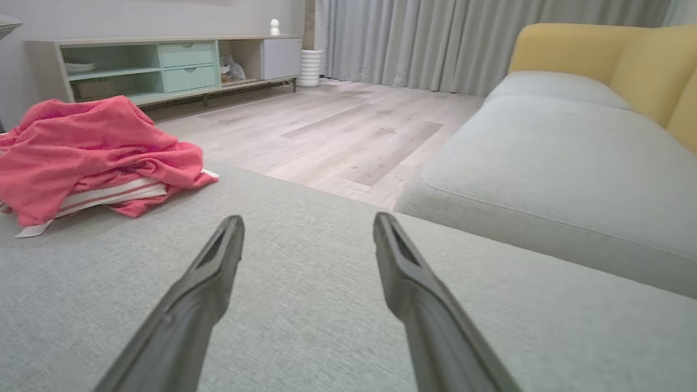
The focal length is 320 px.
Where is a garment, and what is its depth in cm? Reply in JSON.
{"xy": [84, 147], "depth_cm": 34.0}
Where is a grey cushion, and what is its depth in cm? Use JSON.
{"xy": [562, 178], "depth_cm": 53.0}
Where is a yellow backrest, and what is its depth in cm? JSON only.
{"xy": [661, 57], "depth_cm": 122.3}
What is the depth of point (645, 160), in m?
0.627
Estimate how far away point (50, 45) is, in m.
1.492
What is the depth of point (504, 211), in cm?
50.2
